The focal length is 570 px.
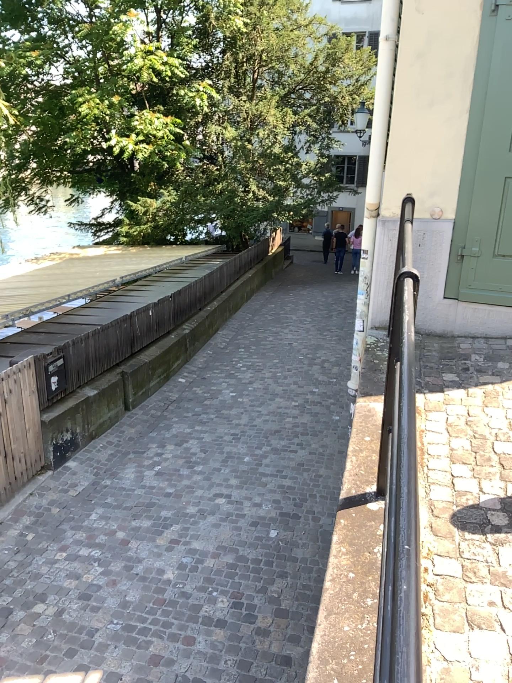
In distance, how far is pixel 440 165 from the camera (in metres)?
3.62

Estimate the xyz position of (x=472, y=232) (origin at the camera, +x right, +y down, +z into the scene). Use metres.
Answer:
(1.38, -0.69, 3.66)

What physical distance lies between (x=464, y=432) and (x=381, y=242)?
1681mm

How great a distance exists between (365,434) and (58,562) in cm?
313

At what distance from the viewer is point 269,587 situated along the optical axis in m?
4.20

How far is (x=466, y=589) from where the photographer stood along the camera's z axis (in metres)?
1.90

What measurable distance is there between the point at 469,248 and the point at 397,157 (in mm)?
750

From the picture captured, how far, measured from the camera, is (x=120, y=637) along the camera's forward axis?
3.72 m

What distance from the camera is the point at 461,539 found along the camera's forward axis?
2.11m

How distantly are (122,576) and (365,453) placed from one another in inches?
107

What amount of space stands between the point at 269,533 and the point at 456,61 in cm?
377

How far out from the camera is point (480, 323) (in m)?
3.78

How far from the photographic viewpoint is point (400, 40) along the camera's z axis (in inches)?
138

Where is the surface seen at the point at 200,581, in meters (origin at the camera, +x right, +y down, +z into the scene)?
(-0.43, 1.81, 4.27)

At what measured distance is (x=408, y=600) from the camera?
2.23 ft

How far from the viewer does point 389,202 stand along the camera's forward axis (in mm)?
3807

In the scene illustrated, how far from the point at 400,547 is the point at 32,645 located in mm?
3671

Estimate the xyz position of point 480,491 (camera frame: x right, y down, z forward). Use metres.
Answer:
(0.92, 0.63, 2.36)
